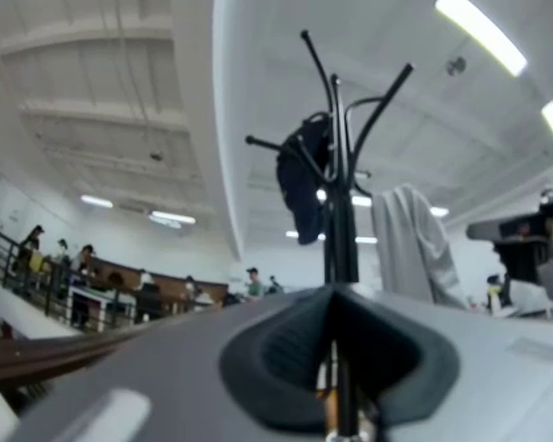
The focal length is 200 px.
viewer distance to pixel column 291, row 115 (meters)	2.82
pixel column 507, row 234 depth value (meters)	0.13
pixel column 267, row 205 or pixel column 174, row 111 farther away	pixel column 267, row 205
pixel column 335, row 263 observed depth (meters)	0.28
